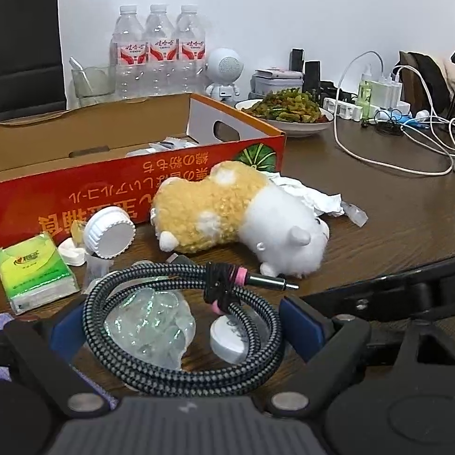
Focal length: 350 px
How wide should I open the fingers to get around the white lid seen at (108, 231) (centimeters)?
Probably around 4.1 cm.
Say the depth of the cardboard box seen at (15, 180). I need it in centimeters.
It's about 24.2 cm away.
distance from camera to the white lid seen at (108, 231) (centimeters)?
About 25.9 cm from the camera.
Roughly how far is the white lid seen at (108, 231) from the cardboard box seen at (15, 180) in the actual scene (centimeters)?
That's roughly 8.3 cm.
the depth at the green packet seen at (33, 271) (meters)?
Approximately 0.230 m.
